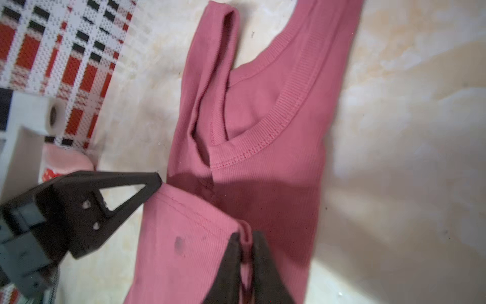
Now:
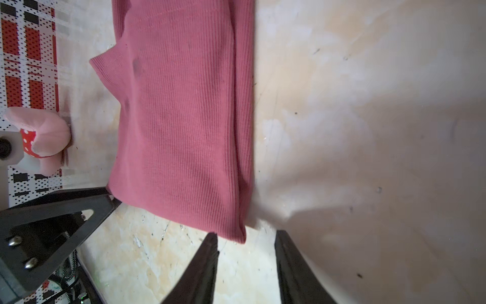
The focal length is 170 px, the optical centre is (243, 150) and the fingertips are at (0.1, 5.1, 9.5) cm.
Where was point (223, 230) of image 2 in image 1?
out of view
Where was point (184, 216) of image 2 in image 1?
out of view
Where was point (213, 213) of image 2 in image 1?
out of view
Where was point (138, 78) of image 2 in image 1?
[178, 256]
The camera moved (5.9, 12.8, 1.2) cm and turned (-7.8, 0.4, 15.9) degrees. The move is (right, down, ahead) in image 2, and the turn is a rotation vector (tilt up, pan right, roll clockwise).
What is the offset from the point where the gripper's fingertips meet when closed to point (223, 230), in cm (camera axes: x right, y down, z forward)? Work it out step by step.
In image 1: out of view, so can't triangulate
Depth ≈ 11.2 cm
Right of the camera ≈ -1.3 cm
Down from the camera ≈ 4.9 cm
From the fingertips = (right, down, depth) - fingertips = (-1.3, 4.9, 11.2) - (0.1, 5.1, 9.5) = (-1.4, -0.2, 1.7) cm
Between the fingers? no
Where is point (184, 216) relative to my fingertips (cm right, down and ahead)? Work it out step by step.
In image 1: out of view, so can't triangulate
Depth ≈ 12.6 cm
Right of the camera ≈ -4.4 cm
Down from the camera ≈ 4.6 cm
From the fingertips = (right, down, depth) - fingertips = (-4.4, 4.6, 12.6) - (0.1, 5.1, 9.5) = (-4.5, -0.5, 3.1) cm
Between the fingers? no
